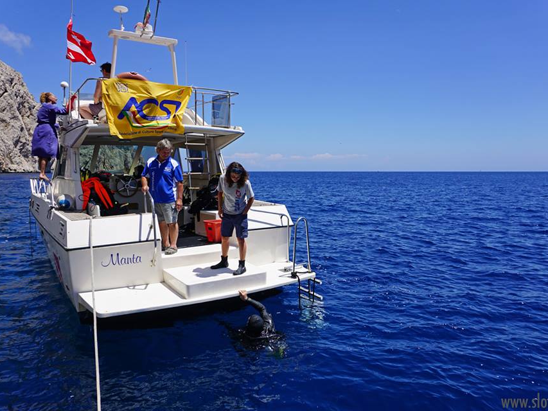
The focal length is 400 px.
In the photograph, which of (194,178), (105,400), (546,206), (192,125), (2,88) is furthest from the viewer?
(2,88)

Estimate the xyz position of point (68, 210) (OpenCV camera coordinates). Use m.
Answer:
(-3.73, 0.09, 7.38)

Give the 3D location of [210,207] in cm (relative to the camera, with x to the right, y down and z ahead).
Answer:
(-135, 3, 859)

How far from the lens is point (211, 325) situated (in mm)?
6474

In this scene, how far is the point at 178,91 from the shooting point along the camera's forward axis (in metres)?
7.86

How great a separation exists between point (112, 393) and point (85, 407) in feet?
1.01

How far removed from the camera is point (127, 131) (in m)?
7.36

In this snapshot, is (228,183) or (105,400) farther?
(228,183)

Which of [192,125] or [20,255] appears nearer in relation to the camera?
[192,125]

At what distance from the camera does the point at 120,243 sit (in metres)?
5.99

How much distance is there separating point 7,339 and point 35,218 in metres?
5.29

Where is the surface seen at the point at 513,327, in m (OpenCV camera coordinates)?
(4.25, 2.16, 6.98)

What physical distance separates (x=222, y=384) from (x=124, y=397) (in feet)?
3.59

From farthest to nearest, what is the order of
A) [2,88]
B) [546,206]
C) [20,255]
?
[2,88], [546,206], [20,255]

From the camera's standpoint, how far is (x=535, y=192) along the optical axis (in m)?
48.8

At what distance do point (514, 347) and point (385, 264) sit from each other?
17.4 feet

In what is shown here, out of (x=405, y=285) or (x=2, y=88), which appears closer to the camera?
(x=405, y=285)

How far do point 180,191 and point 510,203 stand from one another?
111ft

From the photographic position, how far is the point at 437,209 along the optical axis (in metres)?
28.4

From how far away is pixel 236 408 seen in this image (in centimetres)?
444

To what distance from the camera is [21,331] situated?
6498 mm

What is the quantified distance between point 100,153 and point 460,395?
30.0ft

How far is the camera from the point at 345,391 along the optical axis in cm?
489
